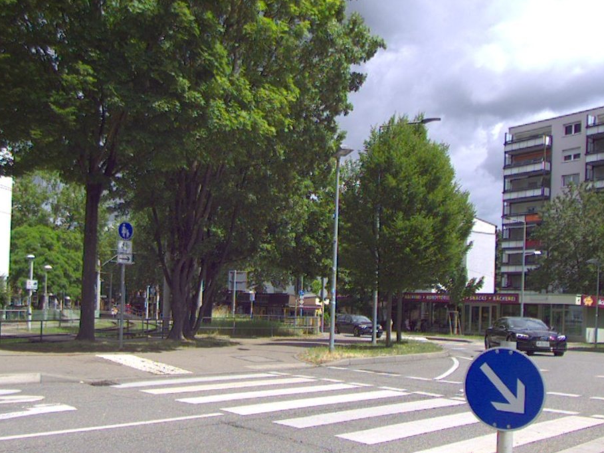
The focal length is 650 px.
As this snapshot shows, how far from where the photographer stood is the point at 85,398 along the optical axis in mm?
8487

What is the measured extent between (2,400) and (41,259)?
43.9 meters

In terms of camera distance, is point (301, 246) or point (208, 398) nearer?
point (208, 398)

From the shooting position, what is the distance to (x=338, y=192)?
21120mm

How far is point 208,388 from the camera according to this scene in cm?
1008

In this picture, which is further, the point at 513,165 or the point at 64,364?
the point at 513,165

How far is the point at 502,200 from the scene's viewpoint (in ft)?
276

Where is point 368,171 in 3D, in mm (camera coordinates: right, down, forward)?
(1955, -1595, 21043)

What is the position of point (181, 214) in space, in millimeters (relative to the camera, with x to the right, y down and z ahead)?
(-4260, -407, 22840)

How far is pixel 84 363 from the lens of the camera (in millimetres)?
12019

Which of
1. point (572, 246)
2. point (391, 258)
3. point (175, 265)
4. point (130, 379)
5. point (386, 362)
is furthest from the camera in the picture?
point (572, 246)

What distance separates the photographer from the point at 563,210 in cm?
6776

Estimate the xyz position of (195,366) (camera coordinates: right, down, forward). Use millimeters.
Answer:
(-2160, 2721, 12933)

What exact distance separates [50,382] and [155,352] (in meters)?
4.42

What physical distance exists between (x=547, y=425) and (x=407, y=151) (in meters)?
13.6

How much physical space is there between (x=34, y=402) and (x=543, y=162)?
78.9 meters

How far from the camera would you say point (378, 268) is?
21592 mm

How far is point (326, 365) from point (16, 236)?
42.5 m

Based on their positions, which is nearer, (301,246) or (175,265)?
(175,265)

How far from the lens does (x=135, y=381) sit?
35.3ft

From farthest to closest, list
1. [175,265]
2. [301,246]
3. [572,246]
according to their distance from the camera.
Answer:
[572,246], [301,246], [175,265]

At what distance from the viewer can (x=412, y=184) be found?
20855 mm

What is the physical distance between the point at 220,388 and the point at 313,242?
2295 cm
